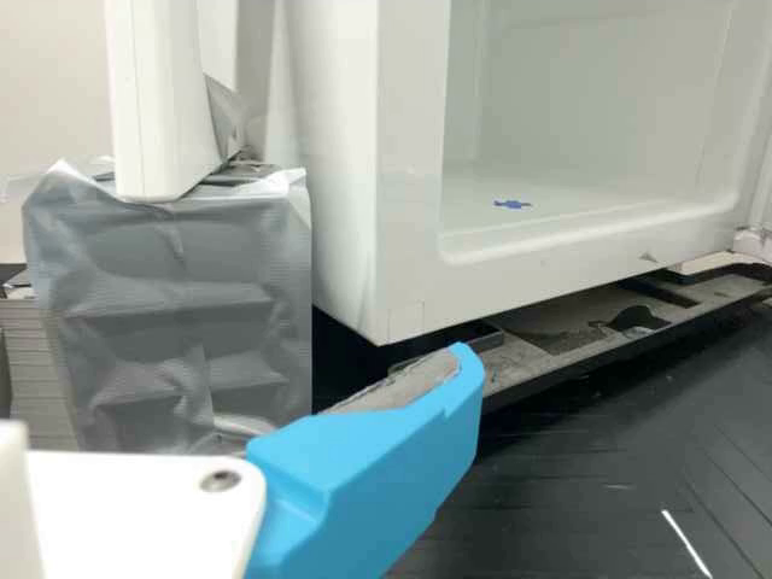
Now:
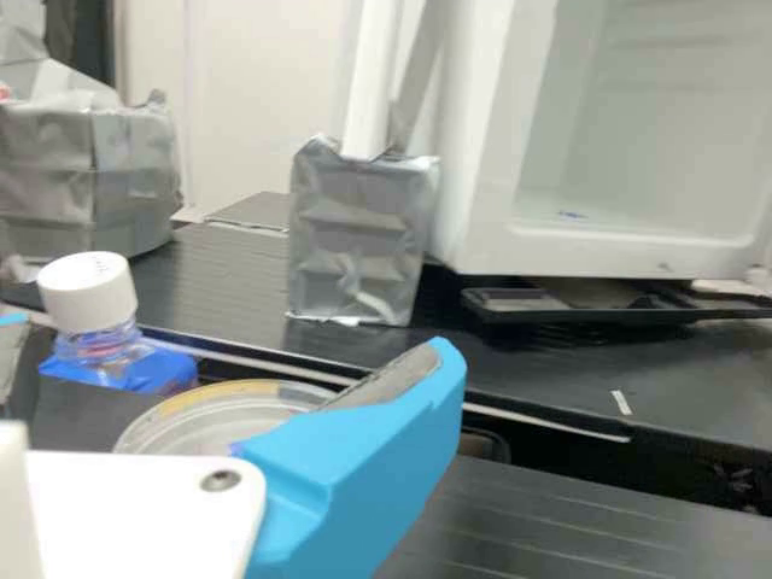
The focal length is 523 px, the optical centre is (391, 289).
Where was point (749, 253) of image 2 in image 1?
[736, 215]
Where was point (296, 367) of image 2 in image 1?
out of view
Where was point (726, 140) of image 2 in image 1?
[682, 73]
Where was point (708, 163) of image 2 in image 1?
[663, 106]
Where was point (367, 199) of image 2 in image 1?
[190, 264]
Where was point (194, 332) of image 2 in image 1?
out of view
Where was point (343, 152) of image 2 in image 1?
[119, 191]
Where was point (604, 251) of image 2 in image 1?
[575, 256]
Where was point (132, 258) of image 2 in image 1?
out of view
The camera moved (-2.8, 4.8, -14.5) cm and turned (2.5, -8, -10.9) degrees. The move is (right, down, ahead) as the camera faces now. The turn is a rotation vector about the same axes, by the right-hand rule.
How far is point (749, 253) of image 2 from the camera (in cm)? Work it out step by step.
Same point in image 1: (736, 215)
Lens distortion: small
Without the rotation = (736, 215) rotated by (-2.5, 8, 10.9) degrees = (858, 312)
Parallax in x = 858 − 749 = 109 px
Pixels from centre = 858 − 391 = 467 px
Depth = (focal length × move right − pixels from centre × move ahead) ÷ parallax = (523 × (-2.8) − 467 × (-14.5)) ÷ 109 = (-1464.4 − (-6771.5)) ÷ 109 = 5307.1 ÷ 109 = 48.7 cm
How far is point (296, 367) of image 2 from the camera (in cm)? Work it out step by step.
Same point in image 1: out of view, so can't triangulate
Depth ≈ 32.2 cm
